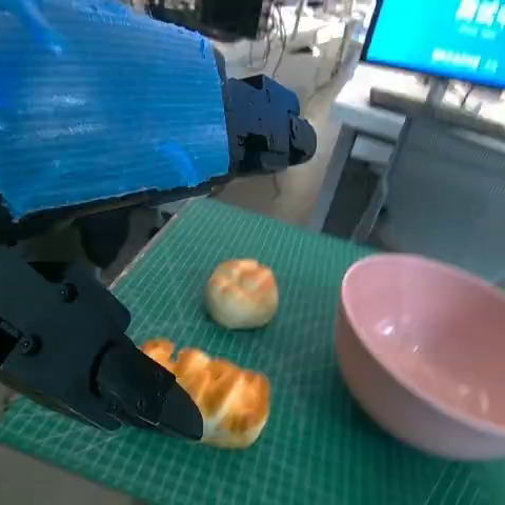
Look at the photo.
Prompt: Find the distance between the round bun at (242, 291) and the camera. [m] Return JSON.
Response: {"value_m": 0.394}

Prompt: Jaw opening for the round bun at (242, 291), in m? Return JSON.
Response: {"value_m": 0.071}

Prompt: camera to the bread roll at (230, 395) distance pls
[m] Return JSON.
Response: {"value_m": 0.283}

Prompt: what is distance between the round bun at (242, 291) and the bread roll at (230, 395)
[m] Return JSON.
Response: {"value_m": 0.126}

